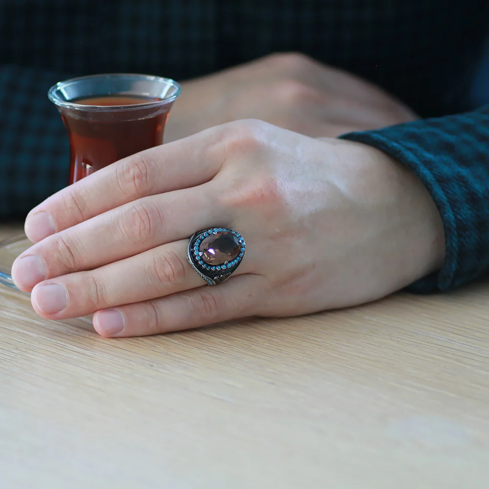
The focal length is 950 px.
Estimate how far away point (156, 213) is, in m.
0.365
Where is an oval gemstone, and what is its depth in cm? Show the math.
Location: (220, 248)
Endpoints: (201, 256), (239, 242)
Apparent size = sqrt((239 - 201)^2 + (256 - 242)^2) = 40 px
Physical size ≈ 1.5 cm
Depth = focal length * physical size / apparent size = 950 * 1.5 / 40 = 35.6 cm
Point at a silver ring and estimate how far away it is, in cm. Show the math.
Location: (215, 254)
Endpoints: (193, 268), (242, 236)
Apparent size = sqrt((242 - 193)^2 + (268 - 236)^2) = 59 px
Physical size ≈ 2.2 cm
Depth = focal length * physical size / apparent size = 950 * 2.2 / 59 = 35.4 cm
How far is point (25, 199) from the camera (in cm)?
47.6
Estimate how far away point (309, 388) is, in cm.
33.1
